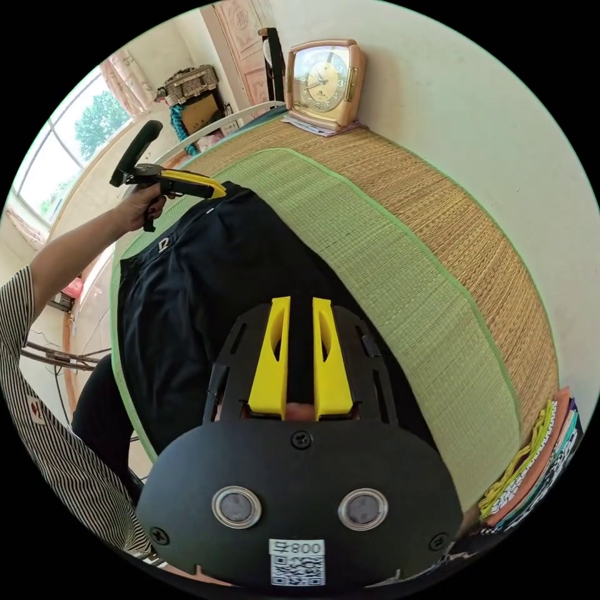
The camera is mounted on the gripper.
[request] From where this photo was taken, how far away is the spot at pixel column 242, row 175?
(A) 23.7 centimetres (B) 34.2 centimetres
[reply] (B)
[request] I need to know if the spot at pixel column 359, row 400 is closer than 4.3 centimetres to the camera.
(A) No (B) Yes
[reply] (A)
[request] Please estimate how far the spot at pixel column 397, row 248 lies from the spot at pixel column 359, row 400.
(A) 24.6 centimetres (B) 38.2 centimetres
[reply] (A)
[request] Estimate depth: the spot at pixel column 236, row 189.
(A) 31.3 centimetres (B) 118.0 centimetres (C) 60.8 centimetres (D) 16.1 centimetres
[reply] (A)
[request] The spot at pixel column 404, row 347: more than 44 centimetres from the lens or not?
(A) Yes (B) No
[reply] (B)
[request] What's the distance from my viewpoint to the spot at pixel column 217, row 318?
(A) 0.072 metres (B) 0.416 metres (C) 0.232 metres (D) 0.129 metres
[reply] (C)
